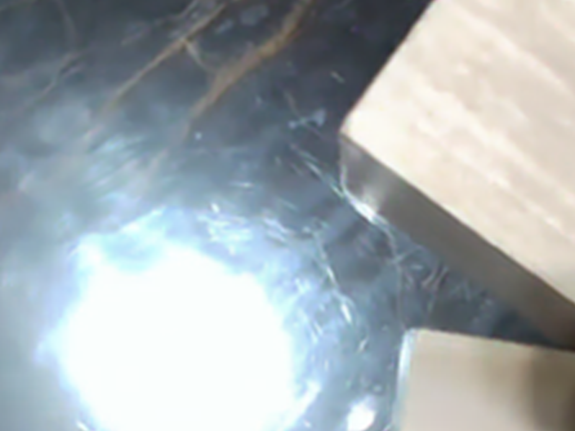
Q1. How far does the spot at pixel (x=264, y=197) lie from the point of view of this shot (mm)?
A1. 255 millimetres.

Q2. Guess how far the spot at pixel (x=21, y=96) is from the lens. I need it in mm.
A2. 261 millimetres.

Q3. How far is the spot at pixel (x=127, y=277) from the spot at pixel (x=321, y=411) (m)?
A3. 0.051 metres.

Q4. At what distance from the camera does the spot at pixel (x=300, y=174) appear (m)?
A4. 0.255 metres.

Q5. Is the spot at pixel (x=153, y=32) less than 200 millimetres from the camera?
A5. No.

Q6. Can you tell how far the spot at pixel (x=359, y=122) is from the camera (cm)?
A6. 19.8 centimetres.

